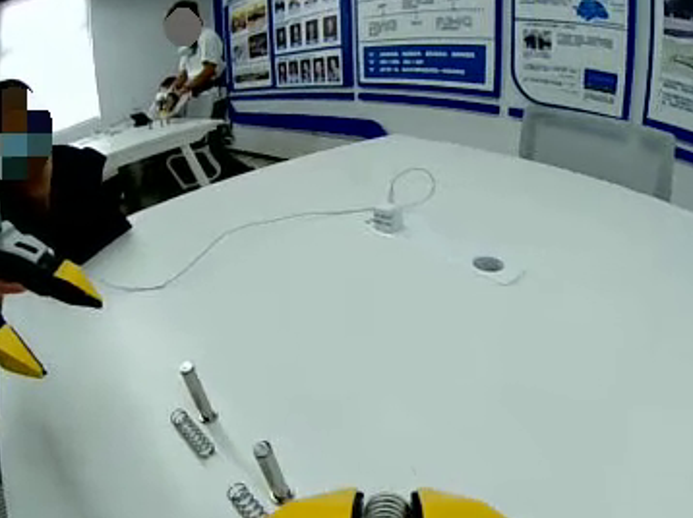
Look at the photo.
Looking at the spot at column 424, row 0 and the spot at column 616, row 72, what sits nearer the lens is the spot at column 616, row 72.
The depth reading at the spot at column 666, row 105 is 1.4 meters.
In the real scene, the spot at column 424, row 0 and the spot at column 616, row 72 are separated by 1.3 meters, point to point.
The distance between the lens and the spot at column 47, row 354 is 0.4 meters.
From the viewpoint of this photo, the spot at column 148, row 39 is 3.8 meters away.
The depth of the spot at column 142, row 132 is 2.5 meters.
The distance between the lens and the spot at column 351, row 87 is 3.0 meters.
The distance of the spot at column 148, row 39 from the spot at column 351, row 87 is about 2.7 meters.
